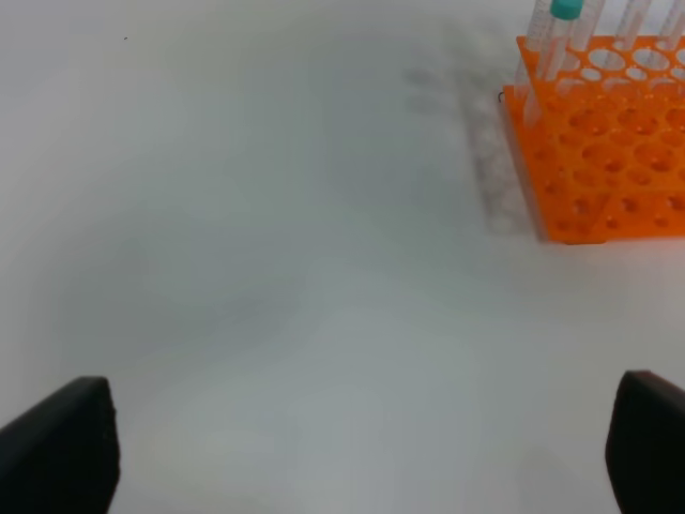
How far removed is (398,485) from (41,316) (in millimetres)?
232

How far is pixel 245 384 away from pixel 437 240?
0.161 m

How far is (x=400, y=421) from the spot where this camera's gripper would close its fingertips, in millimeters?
245

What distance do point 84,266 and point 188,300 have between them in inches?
2.88

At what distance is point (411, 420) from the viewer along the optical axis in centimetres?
36.1

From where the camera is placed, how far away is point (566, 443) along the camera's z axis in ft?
1.172

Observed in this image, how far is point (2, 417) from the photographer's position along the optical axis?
0.354 metres

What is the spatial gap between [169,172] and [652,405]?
40.9 centimetres

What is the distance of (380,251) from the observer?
0.432m

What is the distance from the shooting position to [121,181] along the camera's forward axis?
1.505ft

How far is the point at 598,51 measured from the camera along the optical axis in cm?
47.9

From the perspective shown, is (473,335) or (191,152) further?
(191,152)

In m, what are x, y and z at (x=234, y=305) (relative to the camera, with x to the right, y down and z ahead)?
(-0.070, 0.028, 0.401)

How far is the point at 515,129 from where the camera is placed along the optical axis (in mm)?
498

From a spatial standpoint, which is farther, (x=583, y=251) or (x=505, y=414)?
(x=583, y=251)

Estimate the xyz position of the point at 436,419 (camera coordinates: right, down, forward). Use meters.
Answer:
(0.049, 0.088, 0.362)

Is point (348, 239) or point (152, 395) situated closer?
point (152, 395)

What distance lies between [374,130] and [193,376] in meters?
0.239

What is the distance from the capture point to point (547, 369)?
38.3 cm

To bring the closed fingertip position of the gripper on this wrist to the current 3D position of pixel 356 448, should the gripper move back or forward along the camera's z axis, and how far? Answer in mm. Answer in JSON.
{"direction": "forward", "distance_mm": 226}

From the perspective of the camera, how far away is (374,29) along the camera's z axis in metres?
0.583

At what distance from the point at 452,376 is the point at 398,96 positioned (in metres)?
0.251

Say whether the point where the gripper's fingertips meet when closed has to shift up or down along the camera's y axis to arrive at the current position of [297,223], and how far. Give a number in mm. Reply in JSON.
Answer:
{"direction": "up", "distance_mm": 56}

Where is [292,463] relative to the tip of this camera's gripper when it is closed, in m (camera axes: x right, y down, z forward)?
(-0.033, 0.077, 0.220)

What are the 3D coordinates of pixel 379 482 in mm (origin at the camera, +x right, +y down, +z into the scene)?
(16, 115, 339)
